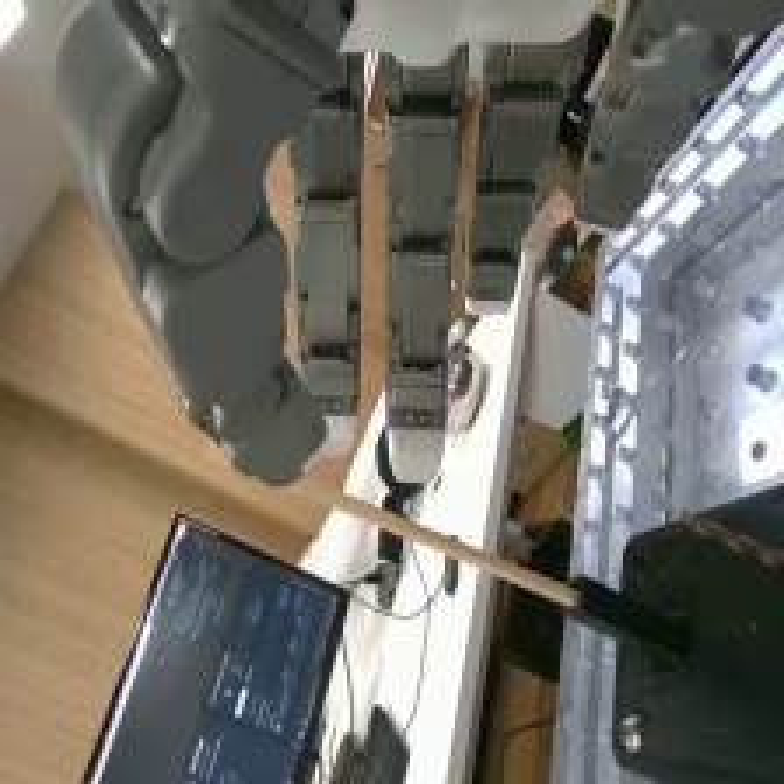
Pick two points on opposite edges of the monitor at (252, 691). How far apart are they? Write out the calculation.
True size ~ 32.5 cm
Edge pixels: (133, 649), (321, 716)
Apparent size = sqrt((321 - 133)**2 + (716 - 649)**2) = 200 px
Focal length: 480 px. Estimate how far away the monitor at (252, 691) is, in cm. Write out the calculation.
Distance from the camera = focal length * true size / apparent size = 480 * 32.5 / 200 = 78.0 cm
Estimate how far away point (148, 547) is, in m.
2.411
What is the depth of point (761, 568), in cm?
15.4
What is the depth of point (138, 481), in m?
2.462
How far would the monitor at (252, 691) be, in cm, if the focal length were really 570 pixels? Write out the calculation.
Distance from the camera = focal length * true size / apparent size = 570 * 32.5 / 200 = 92.6 cm
